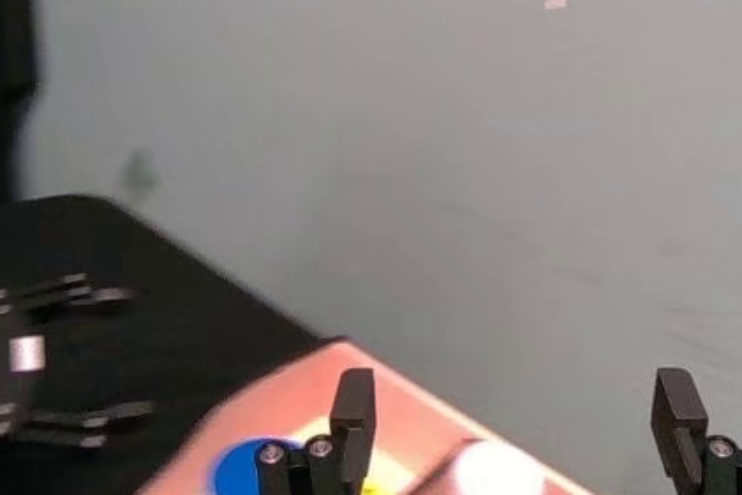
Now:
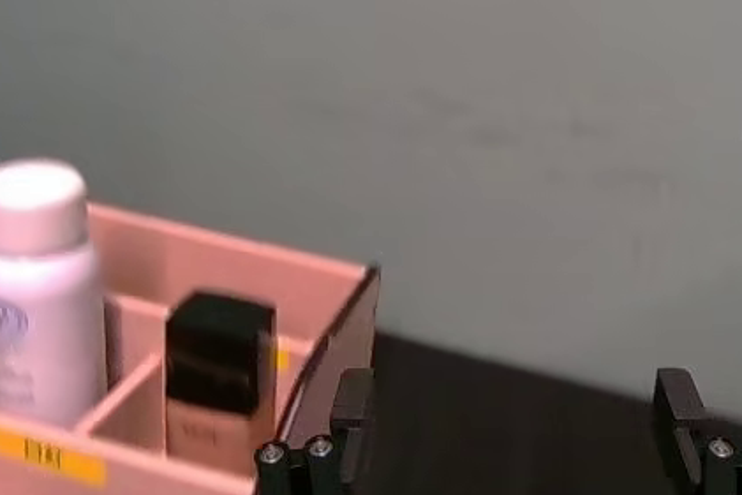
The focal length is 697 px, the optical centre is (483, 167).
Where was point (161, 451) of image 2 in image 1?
out of view
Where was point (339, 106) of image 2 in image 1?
[711, 344]
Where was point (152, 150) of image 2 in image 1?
[508, 330]
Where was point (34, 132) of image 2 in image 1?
[407, 285]
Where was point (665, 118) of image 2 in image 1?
out of view
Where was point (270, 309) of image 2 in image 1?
out of view
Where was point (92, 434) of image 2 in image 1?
out of view
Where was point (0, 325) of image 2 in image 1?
out of view
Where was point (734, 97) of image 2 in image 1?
out of view
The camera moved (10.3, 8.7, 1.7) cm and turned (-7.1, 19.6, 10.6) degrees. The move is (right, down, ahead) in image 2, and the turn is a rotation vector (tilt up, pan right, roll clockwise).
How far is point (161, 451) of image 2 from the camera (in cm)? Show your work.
Match in image 1: out of view, so can't triangulate
Depth by eye ≈ 32.2 cm
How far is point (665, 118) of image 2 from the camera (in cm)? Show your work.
Match in image 1: out of view, so can't triangulate
Depth by eye ≈ 44.9 cm
